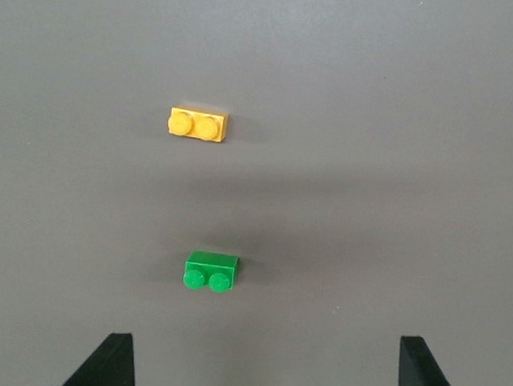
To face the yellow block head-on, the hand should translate 10 centimetres to the left and 9 centimetres up.
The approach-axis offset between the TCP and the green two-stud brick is 40 centimetres.
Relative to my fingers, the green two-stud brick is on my left.
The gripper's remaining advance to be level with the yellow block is 38 centimetres.
